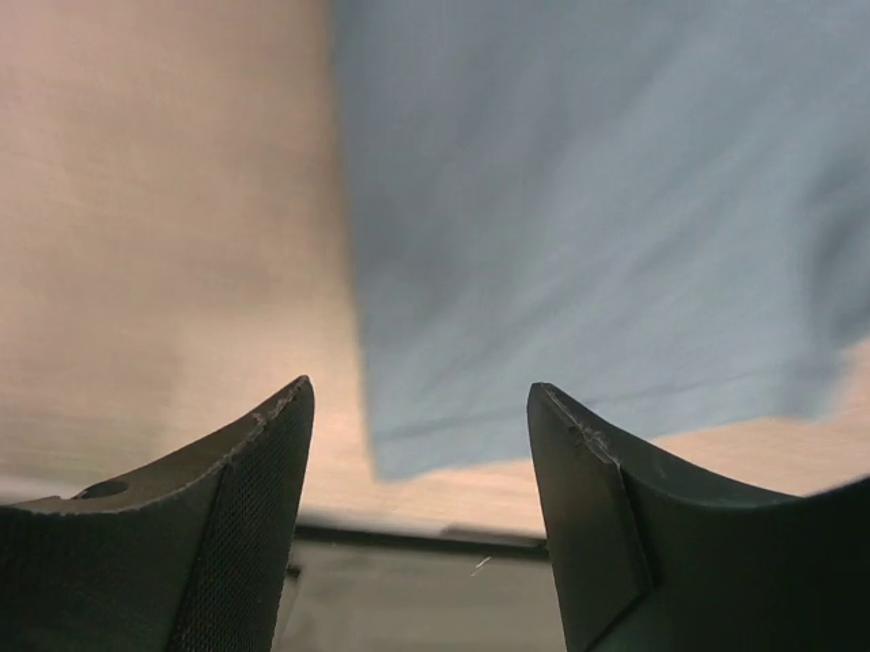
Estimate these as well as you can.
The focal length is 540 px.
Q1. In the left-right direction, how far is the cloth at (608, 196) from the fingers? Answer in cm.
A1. 6.2 centimetres to the right

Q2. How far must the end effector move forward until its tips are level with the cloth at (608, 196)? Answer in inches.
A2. 2.7 inches

